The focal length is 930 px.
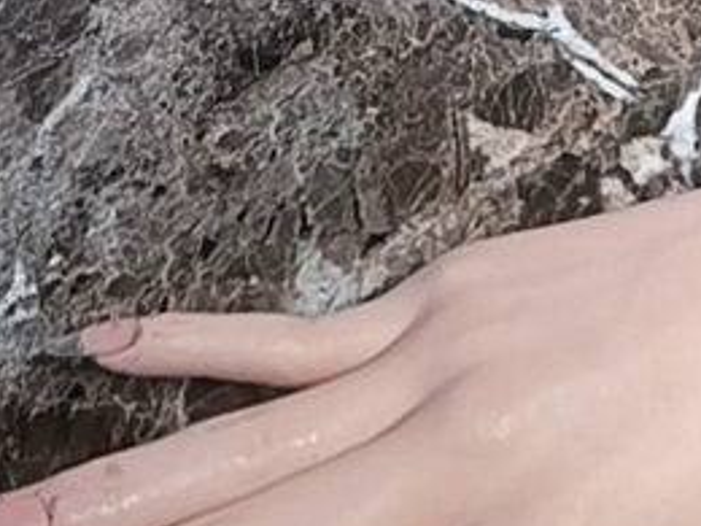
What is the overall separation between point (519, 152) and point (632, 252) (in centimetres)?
5.1

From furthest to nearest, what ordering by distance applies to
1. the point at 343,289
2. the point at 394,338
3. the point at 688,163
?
the point at 688,163 > the point at 343,289 > the point at 394,338

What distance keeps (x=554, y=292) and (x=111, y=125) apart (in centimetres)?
10.4

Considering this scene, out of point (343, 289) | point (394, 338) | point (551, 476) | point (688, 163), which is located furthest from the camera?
point (688, 163)

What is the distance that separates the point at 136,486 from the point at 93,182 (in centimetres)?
7.9

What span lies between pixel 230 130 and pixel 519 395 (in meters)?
0.093

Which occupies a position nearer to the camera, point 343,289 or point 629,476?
point 629,476

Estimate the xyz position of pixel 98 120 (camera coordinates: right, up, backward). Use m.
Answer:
(-0.056, 0.032, -0.200)

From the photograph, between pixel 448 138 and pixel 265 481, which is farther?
pixel 448 138

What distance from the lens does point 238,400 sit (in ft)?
0.562

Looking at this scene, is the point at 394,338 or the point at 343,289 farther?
the point at 343,289

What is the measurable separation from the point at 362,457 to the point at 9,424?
0.237ft

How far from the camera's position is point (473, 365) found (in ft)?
0.485

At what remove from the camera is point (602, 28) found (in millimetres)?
222

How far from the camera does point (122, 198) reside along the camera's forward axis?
0.628 feet

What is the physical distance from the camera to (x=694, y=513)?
0.455 feet

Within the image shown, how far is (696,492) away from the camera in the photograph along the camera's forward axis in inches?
5.49

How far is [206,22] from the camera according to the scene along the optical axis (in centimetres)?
21.4

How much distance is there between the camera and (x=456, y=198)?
196 millimetres

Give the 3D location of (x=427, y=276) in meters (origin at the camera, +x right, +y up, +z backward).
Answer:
(0.014, -0.002, -0.165)

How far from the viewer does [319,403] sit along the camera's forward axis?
0.150 metres

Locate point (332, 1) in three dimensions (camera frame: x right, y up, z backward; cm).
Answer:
(-0.5, 6.3, -22.0)

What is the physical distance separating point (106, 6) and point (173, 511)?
130 mm
